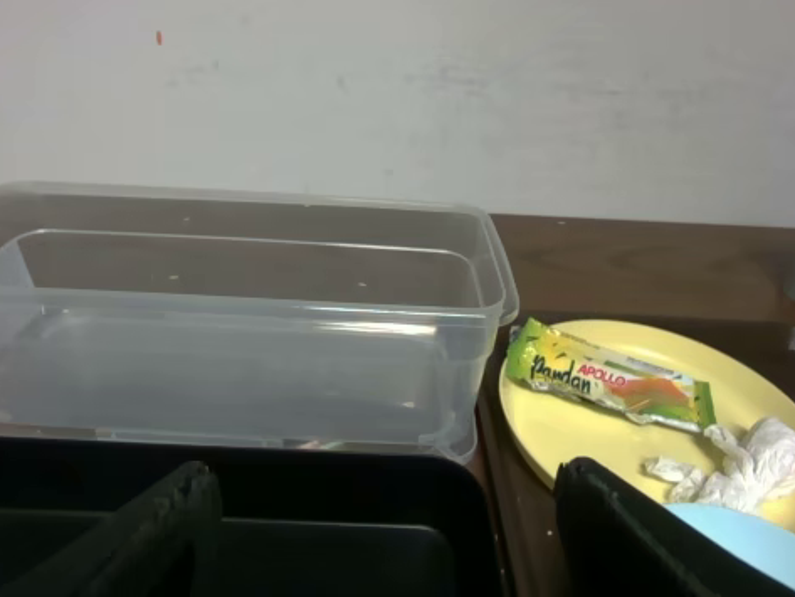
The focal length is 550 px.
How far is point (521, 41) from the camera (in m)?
0.53
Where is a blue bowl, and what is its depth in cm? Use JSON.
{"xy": [789, 557], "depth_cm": 22.4}
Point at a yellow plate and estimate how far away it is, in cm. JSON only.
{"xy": [565, 429], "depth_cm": 33.3}
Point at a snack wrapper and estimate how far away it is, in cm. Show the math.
Pixel: (565, 367)
Opposite edges: (509, 346), (714, 420)
Size in the image = √((714 − 509)² + (420 − 346)²) = 218 px
Physical size ≈ 13.4 cm
Distance = focal length × physical size / size in the image = 550 × 13.4 / 218 = 33.8 cm
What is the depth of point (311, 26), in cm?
51.7
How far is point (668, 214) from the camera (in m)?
0.62
